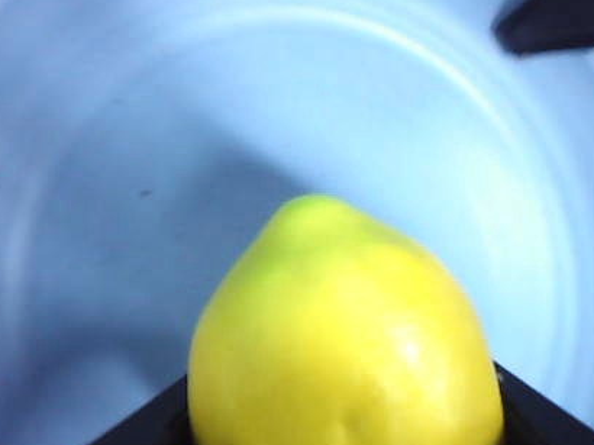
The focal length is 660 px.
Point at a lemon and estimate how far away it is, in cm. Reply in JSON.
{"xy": [345, 406], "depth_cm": 9.5}
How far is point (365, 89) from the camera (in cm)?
19.9
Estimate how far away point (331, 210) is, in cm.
11.6
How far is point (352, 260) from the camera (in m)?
0.10
